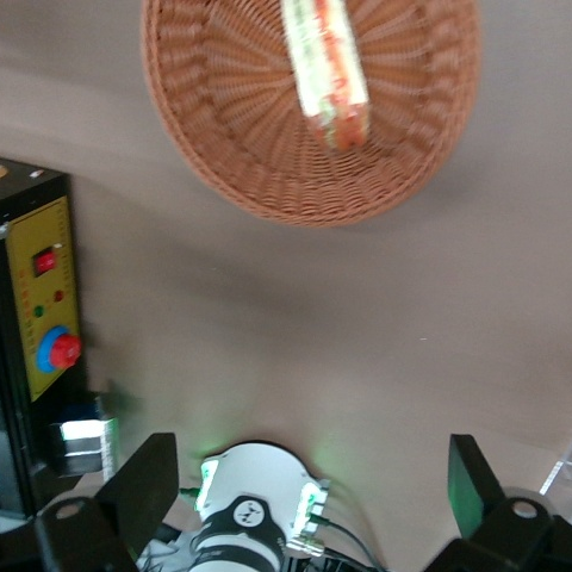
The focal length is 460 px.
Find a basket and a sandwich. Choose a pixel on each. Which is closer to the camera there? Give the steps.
Basket: at (241, 179), depth: about 47.0 cm
Sandwich: at (324, 72), depth: about 35.4 cm
Comparison: 35.4 < 47.0
Closer: sandwich
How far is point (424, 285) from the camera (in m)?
0.55
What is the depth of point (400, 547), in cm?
79.8
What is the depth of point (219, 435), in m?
0.70
